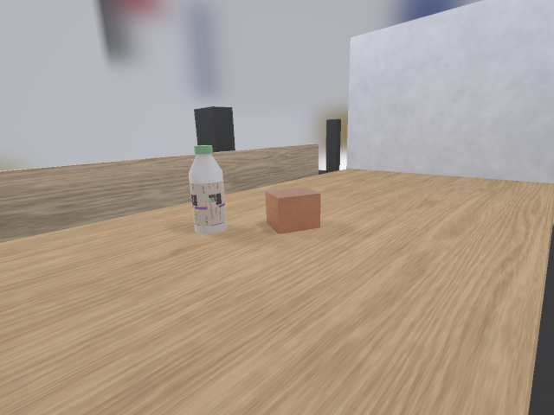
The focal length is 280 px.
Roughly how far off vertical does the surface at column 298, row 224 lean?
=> about 0 degrees
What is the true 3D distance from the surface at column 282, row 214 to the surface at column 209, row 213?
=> about 125 millimetres
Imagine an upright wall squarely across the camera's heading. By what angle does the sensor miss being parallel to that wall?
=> about 15 degrees
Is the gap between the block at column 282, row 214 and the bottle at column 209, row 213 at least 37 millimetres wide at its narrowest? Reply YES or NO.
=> YES
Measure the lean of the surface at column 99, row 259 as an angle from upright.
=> about 90 degrees
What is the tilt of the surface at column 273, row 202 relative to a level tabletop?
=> about 90 degrees
